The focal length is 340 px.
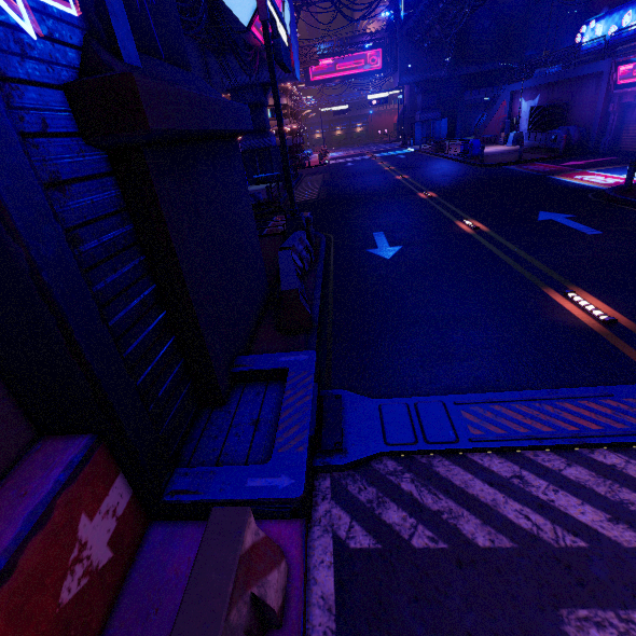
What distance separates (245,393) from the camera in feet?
16.8

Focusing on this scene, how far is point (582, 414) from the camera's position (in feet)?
13.8

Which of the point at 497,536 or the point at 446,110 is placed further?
the point at 446,110

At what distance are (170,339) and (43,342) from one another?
176 centimetres

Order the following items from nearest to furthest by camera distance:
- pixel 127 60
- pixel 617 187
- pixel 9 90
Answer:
pixel 9 90
pixel 127 60
pixel 617 187

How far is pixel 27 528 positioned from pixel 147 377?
1.64m

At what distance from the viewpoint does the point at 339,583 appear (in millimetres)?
3024

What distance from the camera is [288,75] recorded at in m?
27.0

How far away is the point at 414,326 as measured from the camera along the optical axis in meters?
6.58

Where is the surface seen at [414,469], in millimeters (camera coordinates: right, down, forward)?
(1075, 1696, 3918)

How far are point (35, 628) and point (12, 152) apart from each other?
3.10 metres

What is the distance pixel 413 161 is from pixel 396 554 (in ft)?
111

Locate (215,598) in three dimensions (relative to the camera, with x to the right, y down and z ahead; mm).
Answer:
(-639, 1734, 2130)

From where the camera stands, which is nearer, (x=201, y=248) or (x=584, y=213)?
(x=201, y=248)

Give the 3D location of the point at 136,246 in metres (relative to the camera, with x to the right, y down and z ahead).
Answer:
(-2.01, -0.79, 3.74)

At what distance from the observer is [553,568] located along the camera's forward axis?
2957 millimetres

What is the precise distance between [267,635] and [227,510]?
1.00m

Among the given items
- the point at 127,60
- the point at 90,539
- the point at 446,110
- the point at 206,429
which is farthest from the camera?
the point at 446,110

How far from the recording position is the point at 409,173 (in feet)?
82.4

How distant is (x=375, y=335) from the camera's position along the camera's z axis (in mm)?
6444

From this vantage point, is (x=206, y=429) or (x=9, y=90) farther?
(x=206, y=429)

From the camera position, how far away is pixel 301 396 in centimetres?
455

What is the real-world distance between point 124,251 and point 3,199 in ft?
4.76
